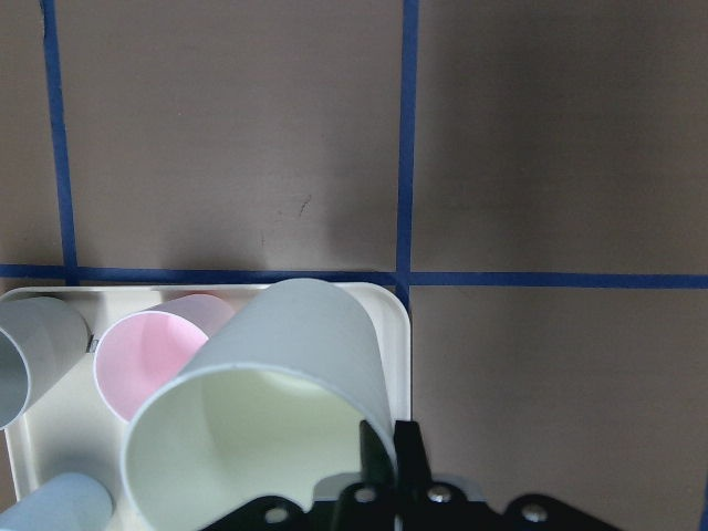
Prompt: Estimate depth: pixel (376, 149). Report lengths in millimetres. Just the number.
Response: 374

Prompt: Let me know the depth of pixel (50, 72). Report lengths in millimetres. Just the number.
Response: 359

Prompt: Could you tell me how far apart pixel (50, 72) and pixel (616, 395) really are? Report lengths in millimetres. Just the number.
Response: 488

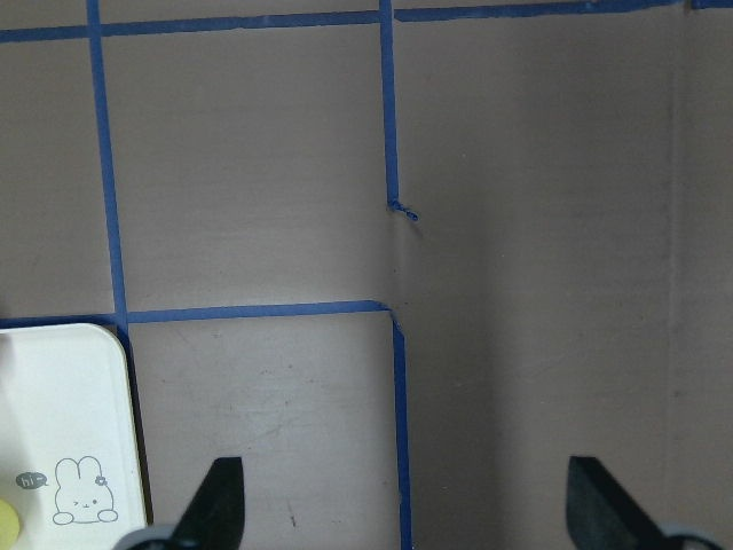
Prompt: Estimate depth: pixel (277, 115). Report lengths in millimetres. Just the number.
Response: 442

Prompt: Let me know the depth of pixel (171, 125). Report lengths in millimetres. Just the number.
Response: 442

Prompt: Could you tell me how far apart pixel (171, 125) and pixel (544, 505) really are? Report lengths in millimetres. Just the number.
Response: 468

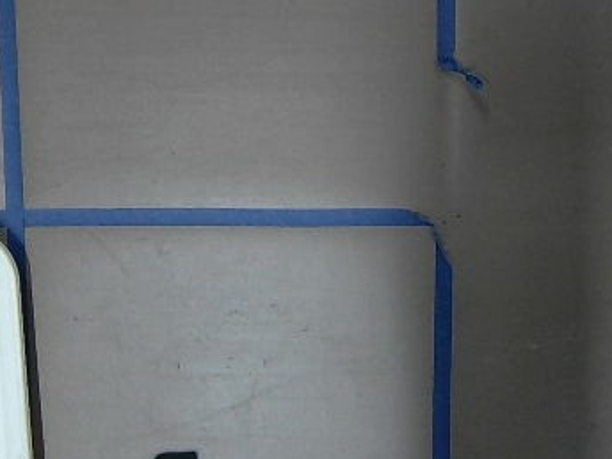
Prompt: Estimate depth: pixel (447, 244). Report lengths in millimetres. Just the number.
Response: 458

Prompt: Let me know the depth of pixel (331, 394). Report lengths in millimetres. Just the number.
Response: 480

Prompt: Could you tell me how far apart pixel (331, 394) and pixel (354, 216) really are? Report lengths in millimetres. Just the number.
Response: 104

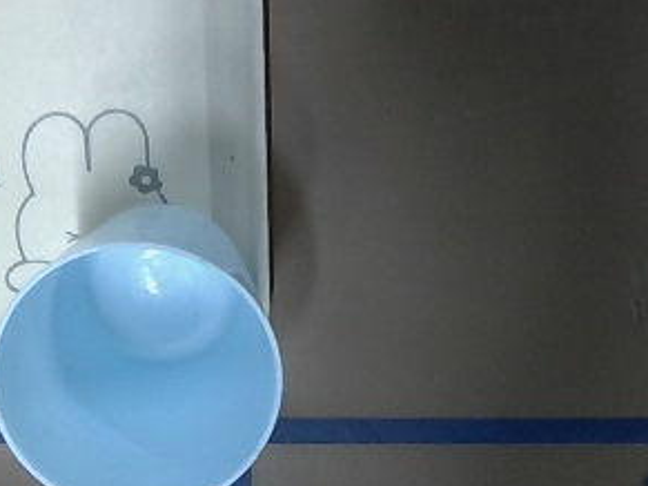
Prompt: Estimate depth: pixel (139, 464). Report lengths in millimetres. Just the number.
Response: 284

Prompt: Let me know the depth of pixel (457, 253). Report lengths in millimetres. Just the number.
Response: 350

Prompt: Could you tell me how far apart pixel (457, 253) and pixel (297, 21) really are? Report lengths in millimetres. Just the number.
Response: 94

